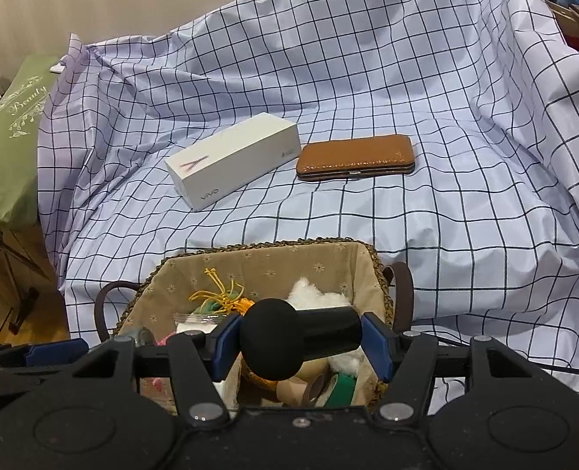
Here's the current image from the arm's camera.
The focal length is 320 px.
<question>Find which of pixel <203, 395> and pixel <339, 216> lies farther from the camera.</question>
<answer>pixel <339, 216></answer>
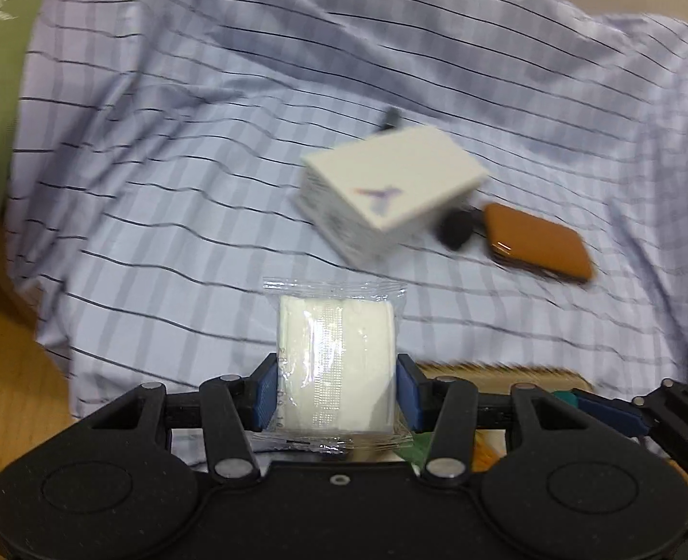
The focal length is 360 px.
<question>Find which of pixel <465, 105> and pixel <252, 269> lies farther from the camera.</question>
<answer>pixel <465, 105></answer>
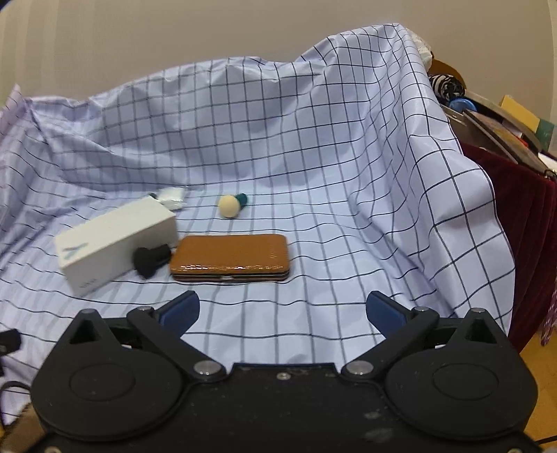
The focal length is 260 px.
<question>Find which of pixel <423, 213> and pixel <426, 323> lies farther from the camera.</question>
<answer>pixel <423, 213></answer>
